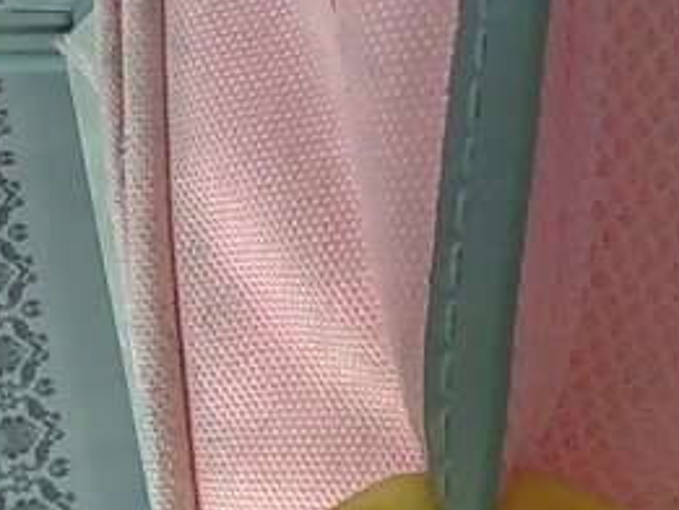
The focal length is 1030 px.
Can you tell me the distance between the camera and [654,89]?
10.9 centimetres

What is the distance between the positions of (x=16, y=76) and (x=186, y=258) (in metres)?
0.744

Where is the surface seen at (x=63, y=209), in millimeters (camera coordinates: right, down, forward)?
(-214, -38, 837)

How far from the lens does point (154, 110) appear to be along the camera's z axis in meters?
0.144

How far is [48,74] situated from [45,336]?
21.1 cm

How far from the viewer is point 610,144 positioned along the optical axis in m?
0.111

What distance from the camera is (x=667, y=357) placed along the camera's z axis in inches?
4.44

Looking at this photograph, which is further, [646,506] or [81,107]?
[81,107]

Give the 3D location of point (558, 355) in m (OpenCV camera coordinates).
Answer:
(0.024, 0.011, 0.111)

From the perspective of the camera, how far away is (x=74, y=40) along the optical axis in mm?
798

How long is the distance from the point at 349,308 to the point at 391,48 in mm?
32

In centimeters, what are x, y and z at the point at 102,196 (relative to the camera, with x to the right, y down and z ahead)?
(-17.7, -4.6, 80.3)

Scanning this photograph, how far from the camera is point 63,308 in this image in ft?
2.703

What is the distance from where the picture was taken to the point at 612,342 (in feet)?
0.371

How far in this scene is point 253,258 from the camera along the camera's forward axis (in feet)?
0.446

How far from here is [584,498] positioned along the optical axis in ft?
0.287

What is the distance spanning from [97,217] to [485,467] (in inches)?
30.49

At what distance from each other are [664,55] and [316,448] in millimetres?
63

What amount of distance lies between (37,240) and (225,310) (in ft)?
2.349
